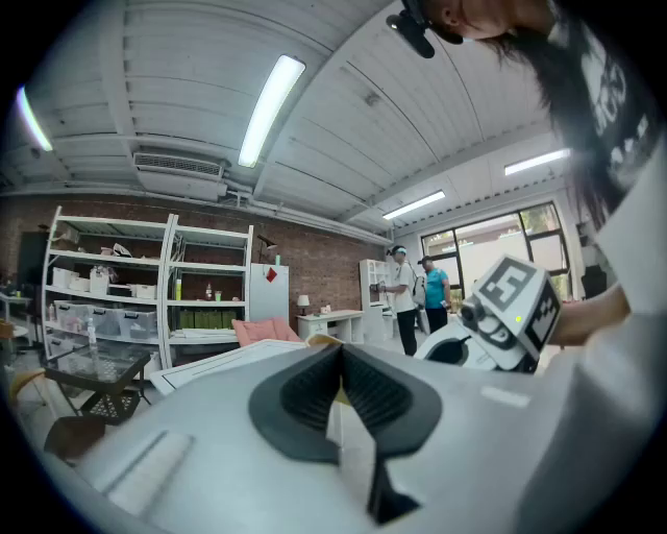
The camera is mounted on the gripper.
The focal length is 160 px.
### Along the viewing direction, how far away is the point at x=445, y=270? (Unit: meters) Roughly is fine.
Roughly 3.8 metres

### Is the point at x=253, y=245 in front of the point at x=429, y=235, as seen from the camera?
Yes

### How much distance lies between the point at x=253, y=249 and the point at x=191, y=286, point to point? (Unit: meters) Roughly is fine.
Roughly 1.2 metres

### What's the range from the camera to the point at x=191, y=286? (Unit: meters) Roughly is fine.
Roughly 1.9 metres

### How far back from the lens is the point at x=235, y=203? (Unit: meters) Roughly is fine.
Roughly 2.3 metres

